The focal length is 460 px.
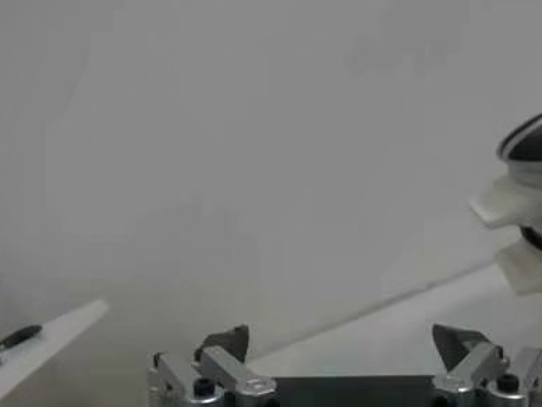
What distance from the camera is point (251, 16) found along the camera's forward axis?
25.37 inches

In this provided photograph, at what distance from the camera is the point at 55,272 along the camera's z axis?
75.9 cm

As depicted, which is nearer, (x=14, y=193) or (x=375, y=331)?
(x=375, y=331)

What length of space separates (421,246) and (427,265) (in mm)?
34

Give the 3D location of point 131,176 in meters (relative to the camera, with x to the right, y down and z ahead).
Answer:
(-0.205, -0.039, 0.711)

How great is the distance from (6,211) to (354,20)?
0.592 m

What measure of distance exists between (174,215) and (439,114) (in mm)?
419

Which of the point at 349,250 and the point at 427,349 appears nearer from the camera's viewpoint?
the point at 427,349

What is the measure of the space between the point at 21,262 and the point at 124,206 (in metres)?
0.198

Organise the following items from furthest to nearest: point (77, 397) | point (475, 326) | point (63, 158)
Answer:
point (77, 397)
point (63, 158)
point (475, 326)

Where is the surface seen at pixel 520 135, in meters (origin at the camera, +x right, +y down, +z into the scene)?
(0.227, -0.062, 0.401)

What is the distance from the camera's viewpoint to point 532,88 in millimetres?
618

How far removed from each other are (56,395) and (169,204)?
0.414m

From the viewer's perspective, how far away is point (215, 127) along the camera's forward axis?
2.239 feet

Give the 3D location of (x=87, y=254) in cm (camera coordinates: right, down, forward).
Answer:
(-28.6, 8.1, 74.7)

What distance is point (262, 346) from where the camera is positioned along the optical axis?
758mm

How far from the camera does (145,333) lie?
77.2 centimetres

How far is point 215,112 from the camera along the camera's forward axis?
0.678 meters

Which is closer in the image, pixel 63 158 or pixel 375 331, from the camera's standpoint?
pixel 375 331

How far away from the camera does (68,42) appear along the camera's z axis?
67.8 cm

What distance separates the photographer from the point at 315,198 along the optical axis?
0.690 metres

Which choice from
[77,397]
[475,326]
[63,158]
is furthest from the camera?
[77,397]

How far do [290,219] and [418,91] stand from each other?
0.860 feet
